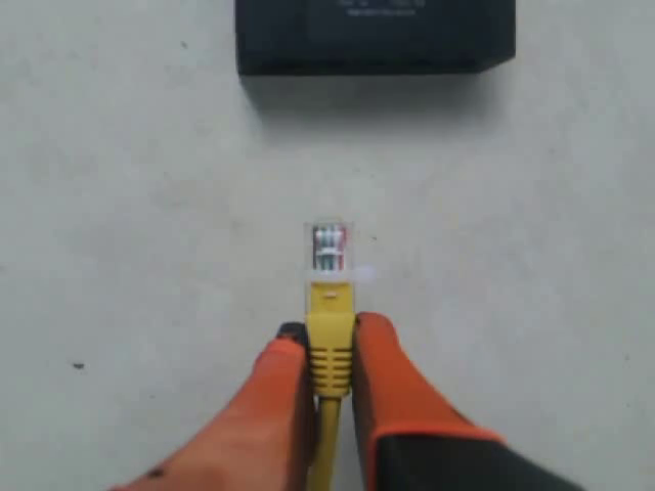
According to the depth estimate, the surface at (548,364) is 18.6 cm from the camera.
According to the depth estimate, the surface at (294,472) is 7.8 cm from the camera.
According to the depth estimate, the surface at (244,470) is 6.4 cm from the camera.
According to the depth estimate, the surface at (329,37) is 14.5 cm from the camera.
